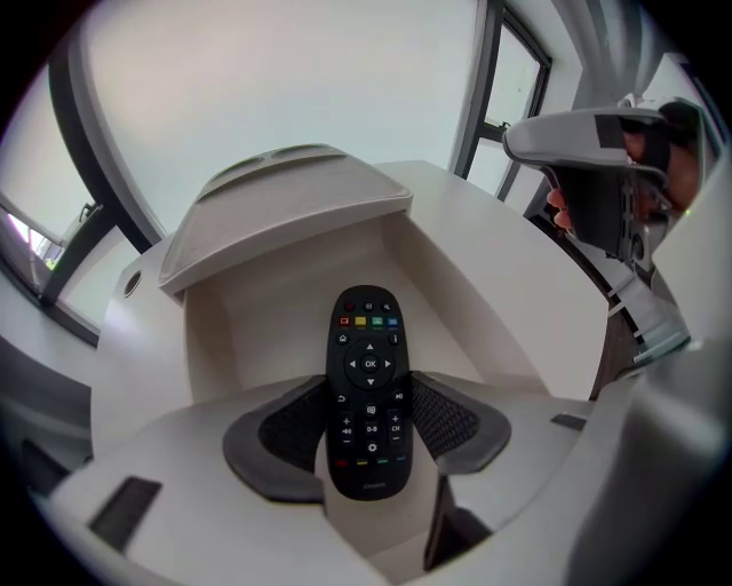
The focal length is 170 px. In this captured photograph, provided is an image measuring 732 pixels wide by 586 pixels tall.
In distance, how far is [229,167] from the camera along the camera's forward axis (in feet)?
0.637

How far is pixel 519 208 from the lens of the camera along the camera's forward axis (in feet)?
4.221

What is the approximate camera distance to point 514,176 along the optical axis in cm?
109.1

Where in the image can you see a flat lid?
(287, 212)

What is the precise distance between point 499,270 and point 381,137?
2.708 feet

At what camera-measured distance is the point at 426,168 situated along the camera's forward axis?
1.271 feet

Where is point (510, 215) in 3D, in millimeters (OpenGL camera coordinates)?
(285, 152, -271)

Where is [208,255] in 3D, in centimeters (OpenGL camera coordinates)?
(-10.7, 2.4, -9.0)

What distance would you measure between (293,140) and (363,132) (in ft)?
0.976

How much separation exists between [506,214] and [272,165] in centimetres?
40.4

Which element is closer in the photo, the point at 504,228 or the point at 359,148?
the point at 504,228

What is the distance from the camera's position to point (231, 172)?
0.581ft

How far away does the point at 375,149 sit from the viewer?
0.671 m

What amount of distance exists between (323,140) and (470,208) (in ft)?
2.115

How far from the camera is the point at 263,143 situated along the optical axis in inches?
17.73

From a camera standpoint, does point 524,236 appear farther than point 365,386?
Yes

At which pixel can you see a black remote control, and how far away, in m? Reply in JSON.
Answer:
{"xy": [368, 388], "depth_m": 0.098}

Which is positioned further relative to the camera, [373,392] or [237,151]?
[237,151]

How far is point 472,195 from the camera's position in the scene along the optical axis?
0.305m
